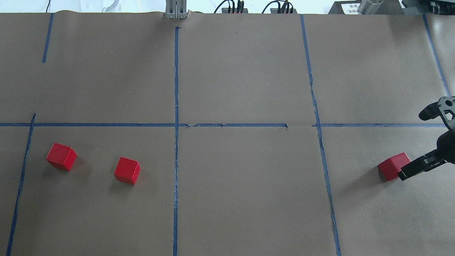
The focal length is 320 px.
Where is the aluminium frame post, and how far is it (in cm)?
(176, 8), 99.3 cm
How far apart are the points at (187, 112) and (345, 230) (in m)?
0.51
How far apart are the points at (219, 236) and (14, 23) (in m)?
0.91
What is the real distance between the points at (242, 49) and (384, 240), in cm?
65.7
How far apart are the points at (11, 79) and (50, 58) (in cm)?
12.9
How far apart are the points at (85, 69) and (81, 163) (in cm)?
30.3
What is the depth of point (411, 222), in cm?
80.4
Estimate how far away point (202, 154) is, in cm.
86.8
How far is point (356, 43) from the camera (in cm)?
99.7
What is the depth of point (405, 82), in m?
0.95
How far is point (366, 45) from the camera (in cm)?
99.7
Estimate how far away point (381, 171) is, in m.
0.84
